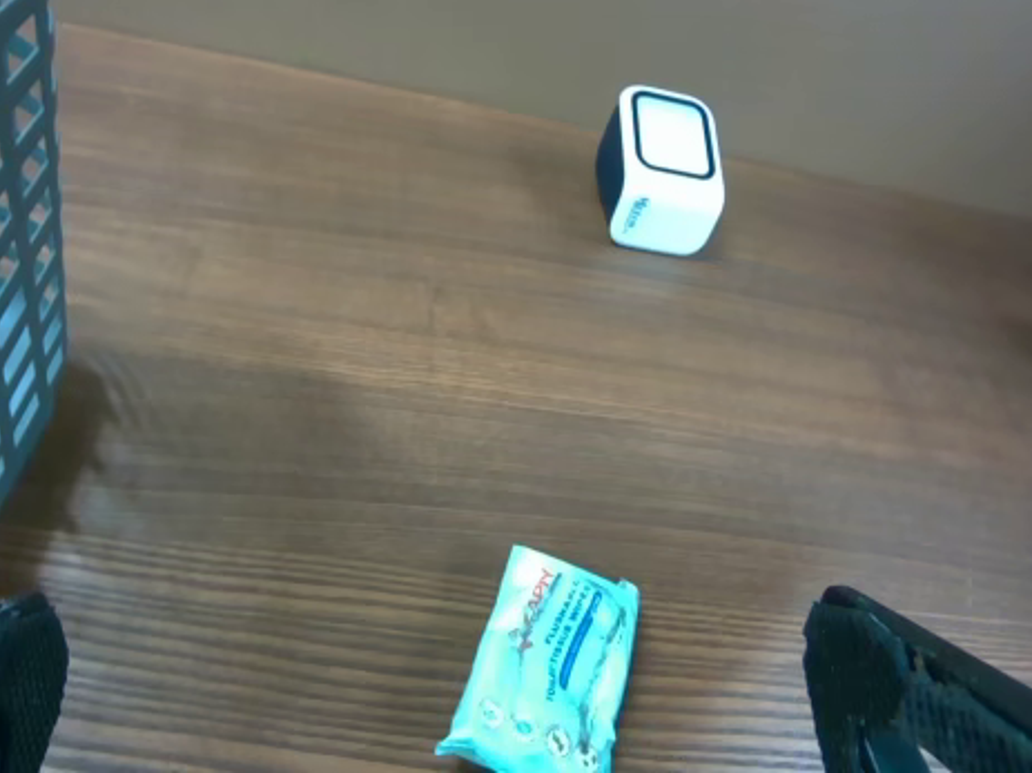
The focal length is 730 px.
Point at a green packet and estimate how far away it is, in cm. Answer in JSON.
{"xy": [538, 709], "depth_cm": 31.2}
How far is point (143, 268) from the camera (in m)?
0.472
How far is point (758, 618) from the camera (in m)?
0.402
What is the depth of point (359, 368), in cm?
45.7
